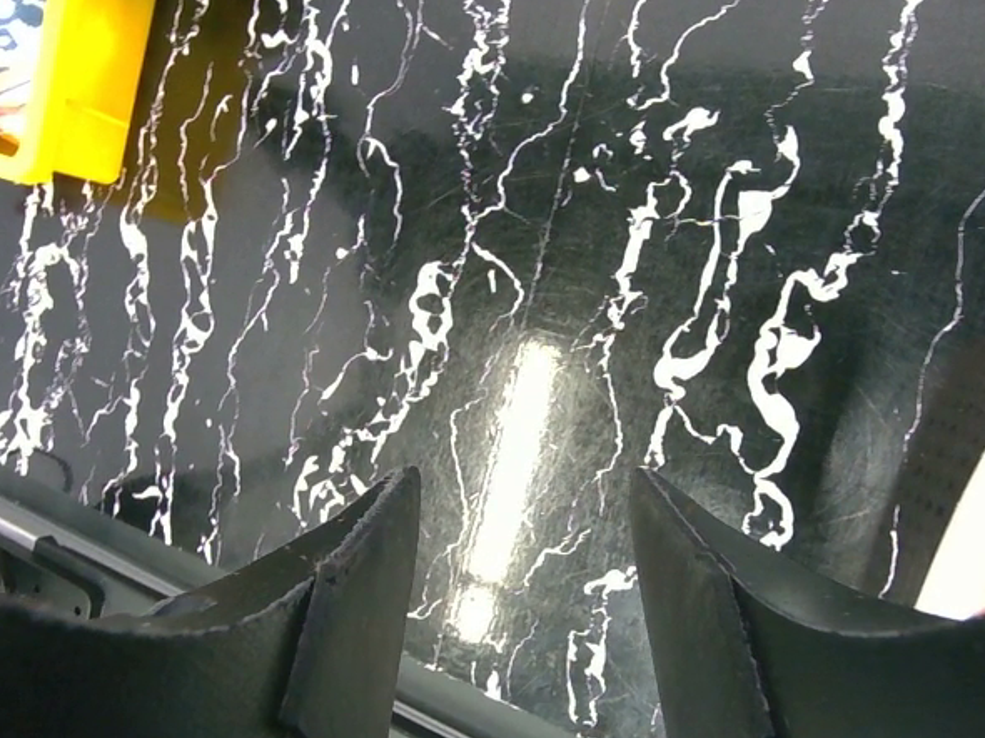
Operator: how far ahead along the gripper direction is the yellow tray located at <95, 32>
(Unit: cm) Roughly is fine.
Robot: About 31 cm, forward only.
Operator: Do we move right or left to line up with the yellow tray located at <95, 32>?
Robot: Pretty sure it's left.
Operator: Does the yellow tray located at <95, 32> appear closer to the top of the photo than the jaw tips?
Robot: Yes.
